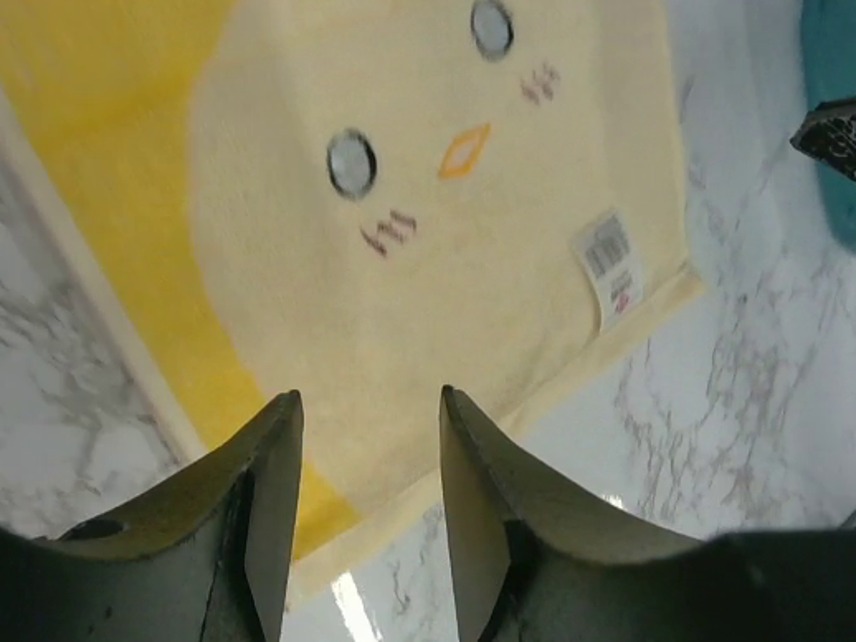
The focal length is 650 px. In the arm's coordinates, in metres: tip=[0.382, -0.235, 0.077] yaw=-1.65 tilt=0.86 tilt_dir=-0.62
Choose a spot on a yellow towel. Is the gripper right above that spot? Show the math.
Yellow towel: at (356, 165)
Going straight down, the gripper lands at: (256, 350)
Gap right in the image ≈ 0.036 m
Gap up in the image ≈ 0.060 m
Image right, in the arm's axes = (cos(yaw), sin(yaw)) = (cos(-1.65), sin(-1.65)) = (-0.079, -0.997)
Image up, in the arm's axes = (-sin(yaw), cos(yaw)) = (0.997, -0.079)
Move = gap right × image right + gap up × image up = 0.036 × (-0.079, -0.997) + 0.060 × (0.997, -0.079) = (0.057, -0.041) m
Goal = tip + move = (0.382, -0.235) + (0.057, -0.041) = (0.439, -0.276) m
Length of the move = √(0.057² + (-0.041)²) = 0.070 m
Lined up (within 0.02 m)? 0.070 ≥ 0.02, so no
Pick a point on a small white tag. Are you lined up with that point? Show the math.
Small white tag: at (605, 251)
Going straight down, the gripper lands at: (256, 350)
Gap right in the image ≈ 0.164 m
Gap up in the image ≈ 0.027 m
Image right, in the arm's axes = (cos(yaw), sin(yaw)) = (cos(-1.65), sin(-1.65)) = (-0.079, -0.997)
Image up, in the arm's axes = (-sin(yaw), cos(yaw)) = (0.997, -0.079)
Move = gap right × image right + gap up × image up = 0.164 × (-0.079, -0.997) + 0.027 × (0.997, -0.079) = (0.014, -0.166) m
Goal = tip + move = (0.382, -0.235) + (0.014, -0.166) = (0.396, -0.401) m
Length of the move = √(0.014² + (-0.166)²) = 0.167 m
Lined up (within 0.02 m)? 0.167 ≥ 0.02, so no
